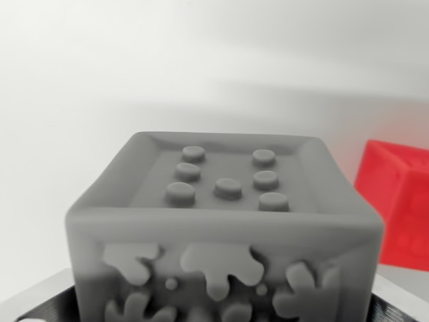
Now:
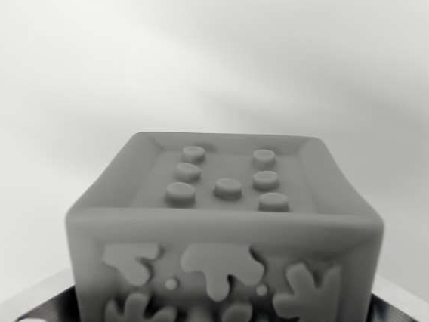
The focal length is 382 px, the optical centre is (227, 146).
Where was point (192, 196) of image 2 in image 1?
moved
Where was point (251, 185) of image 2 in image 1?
moved
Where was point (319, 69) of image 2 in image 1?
out of view
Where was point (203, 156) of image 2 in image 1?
moved
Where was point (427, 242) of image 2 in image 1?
[12, 39]
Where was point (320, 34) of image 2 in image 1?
out of view
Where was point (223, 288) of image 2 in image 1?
moved
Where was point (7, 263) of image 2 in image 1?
out of view
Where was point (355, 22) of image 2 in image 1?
out of view
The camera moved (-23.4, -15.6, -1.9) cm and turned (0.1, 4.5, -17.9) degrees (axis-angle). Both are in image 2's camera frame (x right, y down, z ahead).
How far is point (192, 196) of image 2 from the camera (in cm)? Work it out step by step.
Same point in image 1: it moved, so can't triangulate
Depth ≈ 7.8 cm
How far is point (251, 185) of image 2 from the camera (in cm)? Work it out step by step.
Same point in image 1: it moved, so can't triangulate
Depth ≈ 8.7 cm
